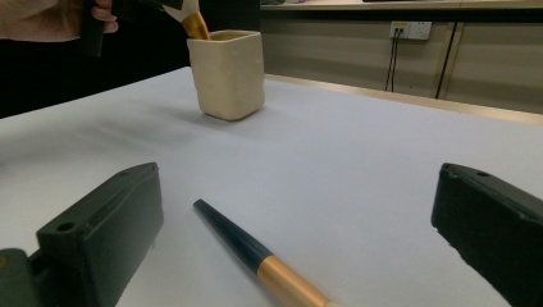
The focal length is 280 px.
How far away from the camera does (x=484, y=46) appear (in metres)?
1.160

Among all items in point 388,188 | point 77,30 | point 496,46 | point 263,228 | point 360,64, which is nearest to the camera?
point 263,228

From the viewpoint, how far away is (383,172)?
0.883 ft

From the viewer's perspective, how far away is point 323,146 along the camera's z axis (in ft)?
1.042

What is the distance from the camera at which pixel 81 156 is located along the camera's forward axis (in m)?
0.330

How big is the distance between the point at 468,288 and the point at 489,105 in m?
1.411

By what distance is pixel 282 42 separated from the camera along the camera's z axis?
1660 mm

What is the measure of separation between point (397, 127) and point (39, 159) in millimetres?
439

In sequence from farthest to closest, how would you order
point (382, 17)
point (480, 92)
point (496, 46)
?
1. point (480, 92)
2. point (496, 46)
3. point (382, 17)

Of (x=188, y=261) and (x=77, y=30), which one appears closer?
(x=188, y=261)

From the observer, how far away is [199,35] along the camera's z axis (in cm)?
36.0

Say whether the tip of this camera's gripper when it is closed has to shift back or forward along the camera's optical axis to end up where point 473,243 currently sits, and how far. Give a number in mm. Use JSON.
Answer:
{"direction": "back", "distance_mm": 38}

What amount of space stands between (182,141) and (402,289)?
0.280m

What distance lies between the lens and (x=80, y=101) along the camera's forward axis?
0.512 meters

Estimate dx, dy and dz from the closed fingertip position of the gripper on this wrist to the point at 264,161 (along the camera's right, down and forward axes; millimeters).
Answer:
(-16, 3, 184)

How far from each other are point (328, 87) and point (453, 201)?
50.2 centimetres

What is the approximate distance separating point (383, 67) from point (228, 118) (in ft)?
4.102

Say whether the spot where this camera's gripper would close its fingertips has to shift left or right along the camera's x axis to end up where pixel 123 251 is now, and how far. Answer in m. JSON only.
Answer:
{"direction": "left", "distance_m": 0.045}

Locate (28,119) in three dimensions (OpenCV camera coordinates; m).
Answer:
(-0.391, -0.054, 0.445)

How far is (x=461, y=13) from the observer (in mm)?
892

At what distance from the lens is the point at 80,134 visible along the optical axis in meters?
0.383

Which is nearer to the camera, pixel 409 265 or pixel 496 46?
pixel 409 265

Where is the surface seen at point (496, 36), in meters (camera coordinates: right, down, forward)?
(0.919, -0.476, 1.126)

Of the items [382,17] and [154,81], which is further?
[382,17]

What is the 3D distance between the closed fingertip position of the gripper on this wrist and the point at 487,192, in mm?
63

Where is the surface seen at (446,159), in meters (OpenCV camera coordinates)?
(0.178, 0.006, 0.281)

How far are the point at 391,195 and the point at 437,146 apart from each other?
110 millimetres
